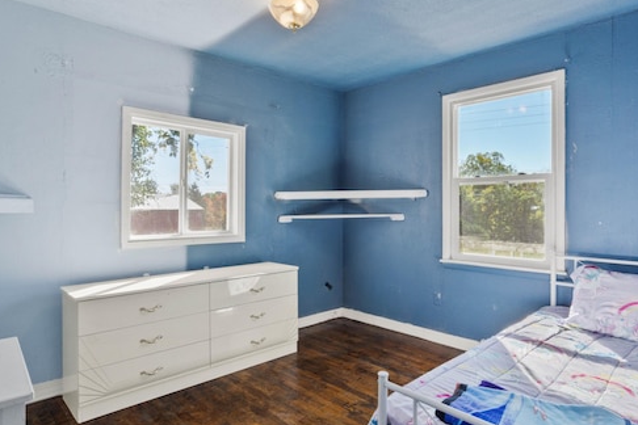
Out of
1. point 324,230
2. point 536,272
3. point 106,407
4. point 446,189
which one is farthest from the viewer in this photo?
point 324,230

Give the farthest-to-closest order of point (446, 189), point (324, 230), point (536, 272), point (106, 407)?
point (324, 230)
point (446, 189)
point (536, 272)
point (106, 407)

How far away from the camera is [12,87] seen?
248 centimetres

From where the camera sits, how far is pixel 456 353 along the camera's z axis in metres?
3.30

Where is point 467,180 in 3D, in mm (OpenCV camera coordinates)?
(1326, -287, 3443)

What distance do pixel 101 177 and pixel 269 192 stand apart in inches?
58.3

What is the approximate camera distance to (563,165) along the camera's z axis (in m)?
2.84

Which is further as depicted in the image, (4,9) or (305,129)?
(305,129)

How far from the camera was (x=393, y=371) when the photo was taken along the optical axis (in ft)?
9.72

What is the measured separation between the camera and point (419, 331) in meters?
3.73

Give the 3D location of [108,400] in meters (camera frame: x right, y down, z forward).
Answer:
(-1.29, 1.16, 2.44)

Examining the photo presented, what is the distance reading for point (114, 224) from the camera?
288cm

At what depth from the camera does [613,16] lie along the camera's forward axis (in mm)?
2597

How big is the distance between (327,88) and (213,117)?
4.82 feet

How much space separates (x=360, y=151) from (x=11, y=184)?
3027mm

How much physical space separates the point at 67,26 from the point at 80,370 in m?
2.22

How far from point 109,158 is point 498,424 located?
2851mm

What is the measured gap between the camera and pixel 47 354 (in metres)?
2.62

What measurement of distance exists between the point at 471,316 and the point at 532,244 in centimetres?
80

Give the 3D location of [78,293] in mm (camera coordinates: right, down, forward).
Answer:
(-1485, 497, 2450)

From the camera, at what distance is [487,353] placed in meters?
2.03

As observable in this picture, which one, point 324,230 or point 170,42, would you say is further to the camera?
point 324,230

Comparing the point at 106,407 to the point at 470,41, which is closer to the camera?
the point at 106,407
